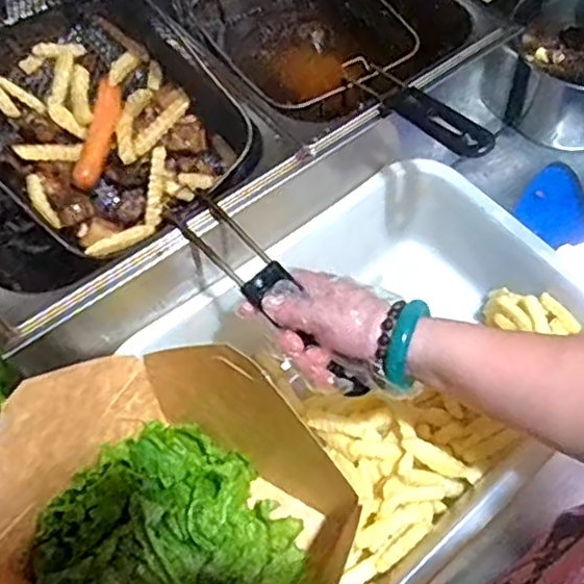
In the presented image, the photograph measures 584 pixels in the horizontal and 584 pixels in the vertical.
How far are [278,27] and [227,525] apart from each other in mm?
557

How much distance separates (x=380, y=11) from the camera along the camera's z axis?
73.0 centimetres

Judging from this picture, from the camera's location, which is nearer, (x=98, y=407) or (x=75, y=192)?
(x=98, y=407)

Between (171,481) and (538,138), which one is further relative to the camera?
(538,138)

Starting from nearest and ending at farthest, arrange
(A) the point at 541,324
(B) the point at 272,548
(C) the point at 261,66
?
(B) the point at 272,548
(A) the point at 541,324
(C) the point at 261,66

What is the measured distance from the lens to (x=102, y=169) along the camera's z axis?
63.0 centimetres

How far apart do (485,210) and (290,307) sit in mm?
234

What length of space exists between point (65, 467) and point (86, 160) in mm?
288

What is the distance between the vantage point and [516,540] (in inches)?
23.83

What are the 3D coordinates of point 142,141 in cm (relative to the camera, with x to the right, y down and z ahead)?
(-12.8, -13.6, 63.0)

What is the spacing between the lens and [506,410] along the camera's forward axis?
421mm

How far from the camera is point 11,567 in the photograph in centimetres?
42.0

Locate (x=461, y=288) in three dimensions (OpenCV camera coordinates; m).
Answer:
(0.183, -0.004, 0.686)

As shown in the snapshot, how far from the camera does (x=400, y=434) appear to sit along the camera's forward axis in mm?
555

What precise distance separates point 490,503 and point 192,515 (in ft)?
0.697

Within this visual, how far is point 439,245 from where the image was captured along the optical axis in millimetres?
673

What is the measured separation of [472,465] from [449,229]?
24.1 cm

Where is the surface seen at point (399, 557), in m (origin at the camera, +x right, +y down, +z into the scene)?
(0.083, 0.199, 0.498)

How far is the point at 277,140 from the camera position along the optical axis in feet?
1.964

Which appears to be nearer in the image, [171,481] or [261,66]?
[171,481]

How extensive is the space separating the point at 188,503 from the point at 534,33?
70.6cm

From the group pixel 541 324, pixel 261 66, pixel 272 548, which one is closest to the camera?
pixel 272 548

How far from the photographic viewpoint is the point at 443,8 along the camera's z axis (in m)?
0.686
